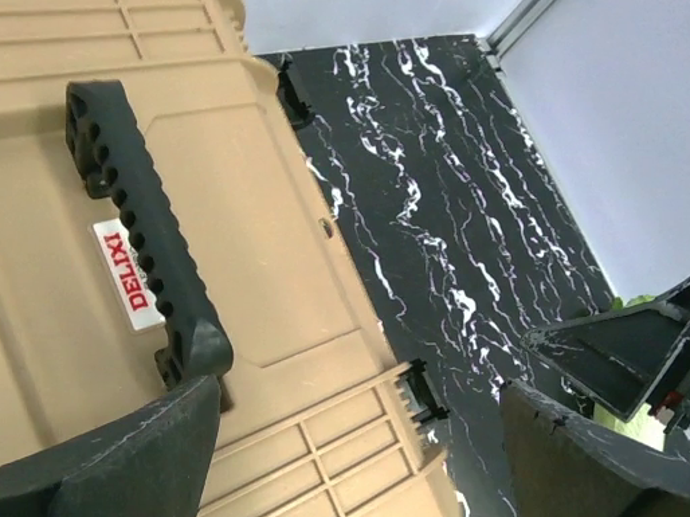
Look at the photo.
Question: Tell me the along-axis distance from the gripper's tips to the red-white label.
Answer: 11.4 centimeters

Question: So how far away from us is the black handle at (106, 143) in this picture?
Answer: 21.7 centimeters

Question: What's the sideways correction so the jaws line up with the black handle at (106, 143)?
Answer: Left by 10.6 centimeters

Question: Relative to my fingertips, how far to the side is the red-white label?
Answer: Left by 12.2 centimeters

